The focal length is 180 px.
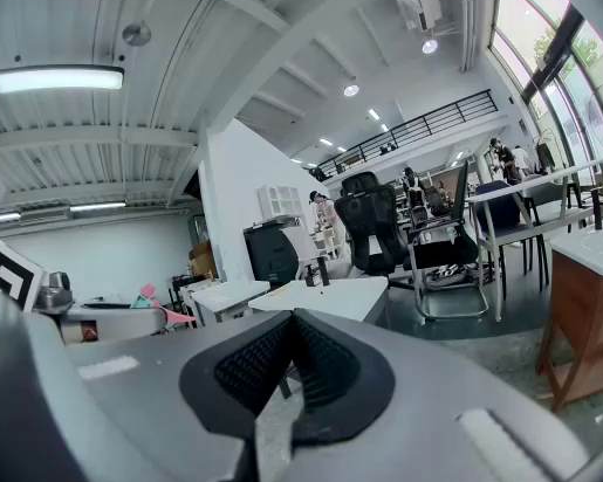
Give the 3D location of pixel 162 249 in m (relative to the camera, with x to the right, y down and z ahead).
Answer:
(-3.493, 0.294, 3.747)

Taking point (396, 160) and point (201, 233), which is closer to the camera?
point (201, 233)

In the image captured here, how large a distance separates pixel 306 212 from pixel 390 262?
3103mm

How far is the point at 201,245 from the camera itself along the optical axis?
8.319ft

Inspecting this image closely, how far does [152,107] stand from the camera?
1.279 m

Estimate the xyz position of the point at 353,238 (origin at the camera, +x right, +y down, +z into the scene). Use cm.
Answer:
(45.1, -2.2, 152.2)

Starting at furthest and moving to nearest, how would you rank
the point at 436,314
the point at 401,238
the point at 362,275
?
1. the point at 362,275
2. the point at 401,238
3. the point at 436,314

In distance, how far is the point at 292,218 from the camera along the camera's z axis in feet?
6.612

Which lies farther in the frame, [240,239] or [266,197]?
[266,197]

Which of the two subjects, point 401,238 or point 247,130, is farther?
point 247,130

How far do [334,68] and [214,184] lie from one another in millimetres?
5673

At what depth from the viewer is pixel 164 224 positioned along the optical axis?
3865 mm

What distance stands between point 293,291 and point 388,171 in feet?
18.590

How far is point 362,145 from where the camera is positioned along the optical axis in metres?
5.570

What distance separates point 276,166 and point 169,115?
2599 millimetres

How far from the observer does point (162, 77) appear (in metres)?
0.987

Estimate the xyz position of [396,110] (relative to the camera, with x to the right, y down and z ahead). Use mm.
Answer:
(3268, -4298, 4635)

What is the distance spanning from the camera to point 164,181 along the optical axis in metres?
3.059

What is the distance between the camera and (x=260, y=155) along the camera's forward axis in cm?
352.1

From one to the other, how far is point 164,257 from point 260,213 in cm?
287.4

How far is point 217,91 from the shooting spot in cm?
143.4

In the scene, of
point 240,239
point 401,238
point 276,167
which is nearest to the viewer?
point 401,238

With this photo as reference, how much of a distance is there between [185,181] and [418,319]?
4.035m
